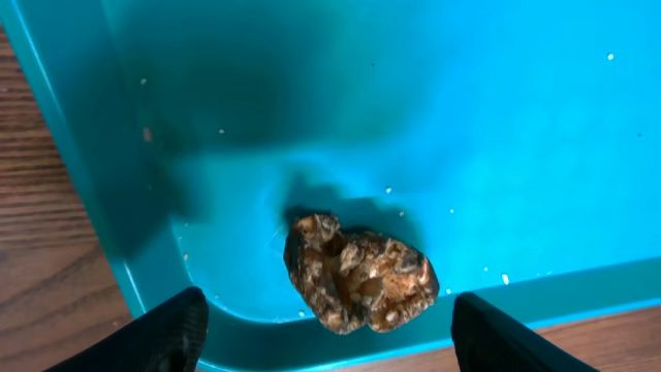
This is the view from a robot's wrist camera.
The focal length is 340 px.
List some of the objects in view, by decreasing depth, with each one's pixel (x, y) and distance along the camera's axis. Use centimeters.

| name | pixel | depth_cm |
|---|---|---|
| blue tray | [516, 144] | 12.1 |
| brown rock | [349, 282] | 10.6 |

